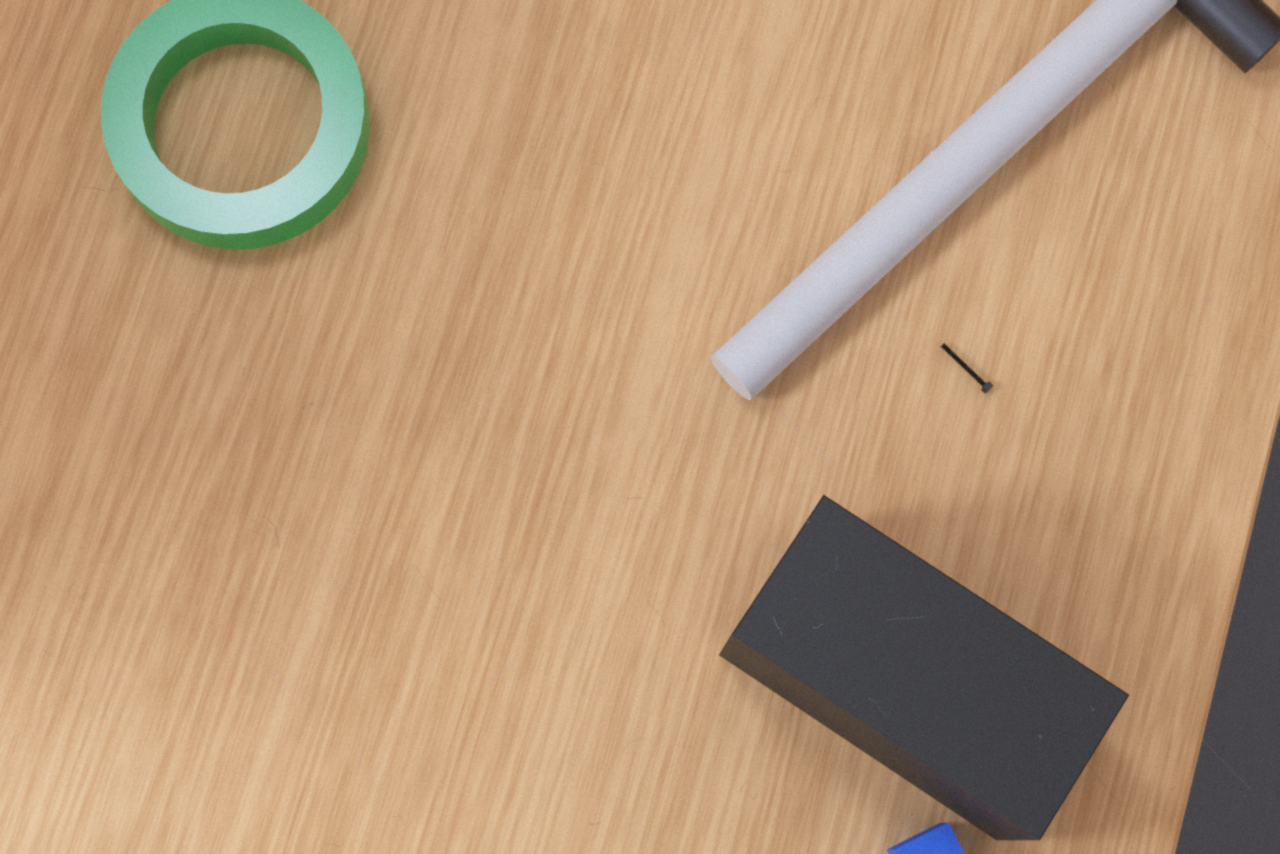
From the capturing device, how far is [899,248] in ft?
2.913

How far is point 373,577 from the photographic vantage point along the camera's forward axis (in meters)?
0.879

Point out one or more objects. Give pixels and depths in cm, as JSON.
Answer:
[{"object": "bolt", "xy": [968, 369], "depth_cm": 89.6}]

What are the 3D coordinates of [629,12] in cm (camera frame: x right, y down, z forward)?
(-0.5, -18.3, 92.9)

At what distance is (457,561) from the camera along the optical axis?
88.0 centimetres

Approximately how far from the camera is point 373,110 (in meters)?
0.918

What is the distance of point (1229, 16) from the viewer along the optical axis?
2.974 ft

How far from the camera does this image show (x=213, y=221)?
0.882m

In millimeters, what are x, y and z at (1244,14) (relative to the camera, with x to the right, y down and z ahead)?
(260, -177, 905)

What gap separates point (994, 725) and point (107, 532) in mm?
373

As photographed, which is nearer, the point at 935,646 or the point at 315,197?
the point at 935,646

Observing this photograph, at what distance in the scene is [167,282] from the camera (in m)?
0.901

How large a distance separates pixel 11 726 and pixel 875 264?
0.405m

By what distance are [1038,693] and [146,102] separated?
445 millimetres

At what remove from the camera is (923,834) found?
84.1 cm

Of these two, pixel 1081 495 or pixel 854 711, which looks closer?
pixel 854 711

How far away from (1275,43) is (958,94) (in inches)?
5.45
